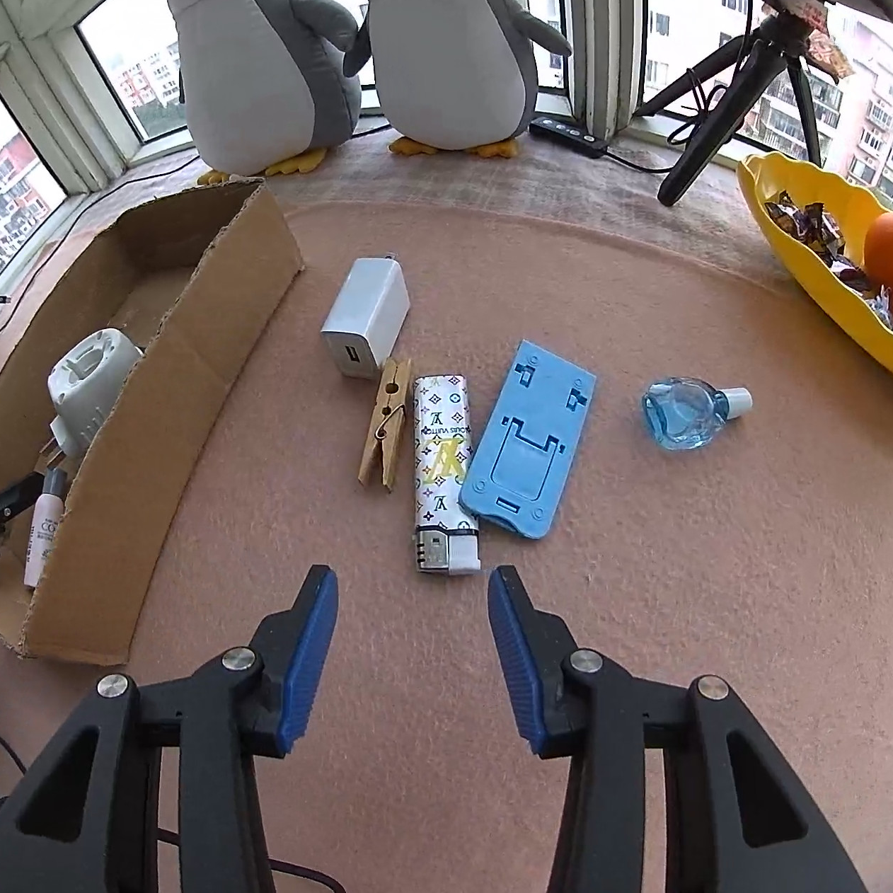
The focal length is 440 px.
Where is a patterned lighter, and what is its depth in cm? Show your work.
Location: (446, 530)
Opposite edges: (415, 477), (465, 474)
Span in pixels = sqrt((465 - 415)^2 + (477 - 474)^2) = 50 px
Physical span: about 1.9 cm
Depth = focal length * physical span / span in pixels = 440 * 1.9 / 50 = 16.7 cm
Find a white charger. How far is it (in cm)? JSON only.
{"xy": [364, 323], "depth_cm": 17.3}
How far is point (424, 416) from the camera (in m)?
0.17
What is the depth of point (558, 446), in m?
0.16
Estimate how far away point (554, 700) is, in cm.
6.6
